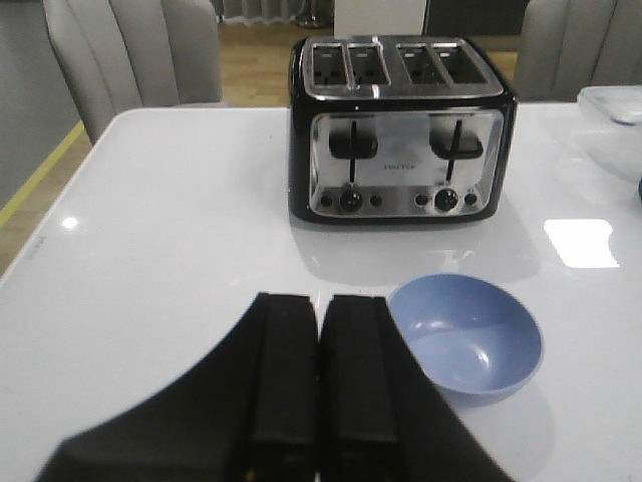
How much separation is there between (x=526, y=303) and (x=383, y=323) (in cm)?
46.7

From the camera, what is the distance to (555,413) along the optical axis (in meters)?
0.421

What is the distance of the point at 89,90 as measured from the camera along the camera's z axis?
1313 millimetres

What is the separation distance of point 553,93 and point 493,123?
4.250 feet

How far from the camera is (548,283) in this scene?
0.542 meters

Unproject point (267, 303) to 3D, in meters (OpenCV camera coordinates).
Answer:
(-0.012, 0.019, 0.109)

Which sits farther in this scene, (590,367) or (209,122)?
(209,122)

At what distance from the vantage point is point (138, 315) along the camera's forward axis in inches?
19.93

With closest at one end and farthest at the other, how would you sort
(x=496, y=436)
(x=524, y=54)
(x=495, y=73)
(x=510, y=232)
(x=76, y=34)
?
(x=496, y=436)
(x=495, y=73)
(x=510, y=232)
(x=76, y=34)
(x=524, y=54)

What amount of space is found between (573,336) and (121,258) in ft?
1.612

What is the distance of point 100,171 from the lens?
2.370ft

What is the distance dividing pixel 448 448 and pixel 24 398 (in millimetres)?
473

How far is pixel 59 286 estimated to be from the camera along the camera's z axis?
0.538 m

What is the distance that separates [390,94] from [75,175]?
0.471 meters

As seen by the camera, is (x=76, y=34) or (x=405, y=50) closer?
(x=405, y=50)

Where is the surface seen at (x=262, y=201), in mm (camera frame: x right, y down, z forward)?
(-81, -23, 665)

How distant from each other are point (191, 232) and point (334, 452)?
0.564m

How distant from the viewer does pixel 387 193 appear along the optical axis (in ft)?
1.911

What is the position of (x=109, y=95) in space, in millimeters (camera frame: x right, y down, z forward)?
(-600, -347, 1401)

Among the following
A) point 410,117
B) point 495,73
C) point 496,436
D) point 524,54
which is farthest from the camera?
point 524,54

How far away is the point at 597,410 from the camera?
423 mm

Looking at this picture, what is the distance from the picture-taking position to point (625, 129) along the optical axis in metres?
0.671
